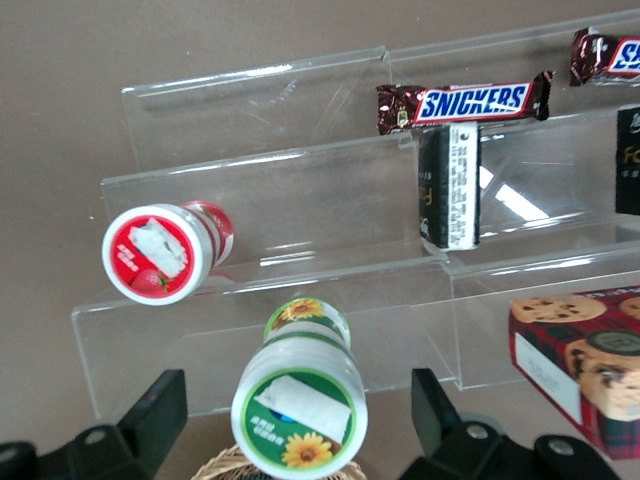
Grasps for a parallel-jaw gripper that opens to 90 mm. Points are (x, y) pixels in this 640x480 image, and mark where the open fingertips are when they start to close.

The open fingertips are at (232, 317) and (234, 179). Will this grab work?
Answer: No

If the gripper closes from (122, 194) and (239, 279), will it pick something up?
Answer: Yes

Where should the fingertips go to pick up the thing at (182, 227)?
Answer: [[147, 189], [201, 305]]

